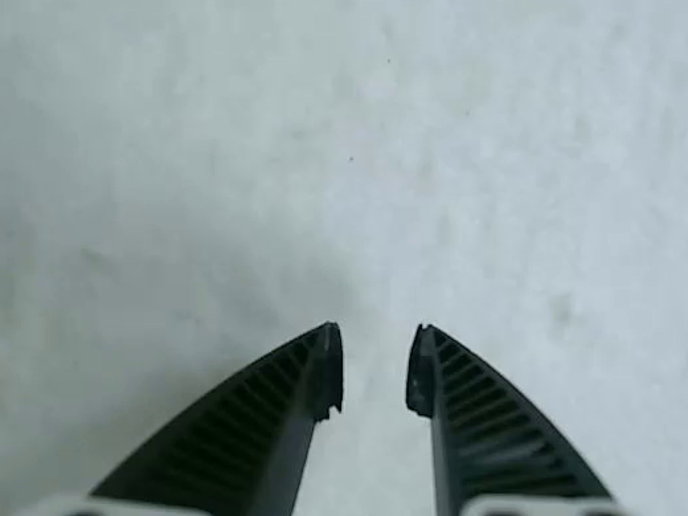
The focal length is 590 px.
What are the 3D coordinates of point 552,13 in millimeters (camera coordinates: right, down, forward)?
(69, -80, 193)

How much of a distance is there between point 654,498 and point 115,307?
7.38 inches

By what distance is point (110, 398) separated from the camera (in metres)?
0.157

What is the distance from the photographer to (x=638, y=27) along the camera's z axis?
20.0 centimetres

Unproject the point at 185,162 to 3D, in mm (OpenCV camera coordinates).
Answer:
(-42, -26, 162)

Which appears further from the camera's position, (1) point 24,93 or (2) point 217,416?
(1) point 24,93

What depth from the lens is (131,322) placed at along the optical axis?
0.158 meters

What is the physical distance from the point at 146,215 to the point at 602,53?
15.6 cm

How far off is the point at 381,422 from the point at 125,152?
10.5cm

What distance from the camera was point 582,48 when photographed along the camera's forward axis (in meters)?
0.196

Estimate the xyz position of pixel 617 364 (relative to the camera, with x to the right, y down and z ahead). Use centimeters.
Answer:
(9.3, 3.6, 20.1)

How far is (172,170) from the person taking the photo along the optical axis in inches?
6.33

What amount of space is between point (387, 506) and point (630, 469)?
8.9 centimetres

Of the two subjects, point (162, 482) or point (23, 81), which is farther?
point (23, 81)

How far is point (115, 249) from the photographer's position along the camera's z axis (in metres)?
0.157

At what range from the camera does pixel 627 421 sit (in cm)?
20.3

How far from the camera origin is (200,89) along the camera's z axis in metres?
0.163

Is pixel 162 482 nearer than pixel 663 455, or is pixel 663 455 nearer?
pixel 162 482

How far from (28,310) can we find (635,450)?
0.634 feet

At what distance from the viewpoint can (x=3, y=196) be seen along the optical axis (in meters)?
0.152

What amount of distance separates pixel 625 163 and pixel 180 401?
161mm
